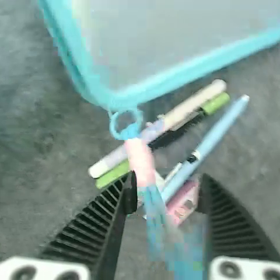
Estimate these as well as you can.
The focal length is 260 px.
Operator: If I'm looking through this camera, how far away is the pale blue pen at (214,137)? I need it in cm. Just the number.
Robot: 23.1
Operator: If I'm looking through this camera, how far away is the pink eraser at (184,205)? I need it in cm. Just the number.
Robot: 22.7
Operator: If I'm looking through this camera, how far away is point (15,46)? I need it in cm. Just the number.
Robot: 22.0
Operator: If I'm looking through this camera, how far away is point (57,98)? I need it in cm. Just the number.
Robot: 22.6
Operator: If I'm looking through this camera, how far away is point (137,241)? I need it in cm. Just the number.
Robot: 24.2
Operator: If I'm looking through this camera, how far away is point (207,41)? I need it in cm. Just the number.
Robot: 23.0
Operator: depth of point (31,194)
I need it in cm. Just the number.
Robot: 23.3
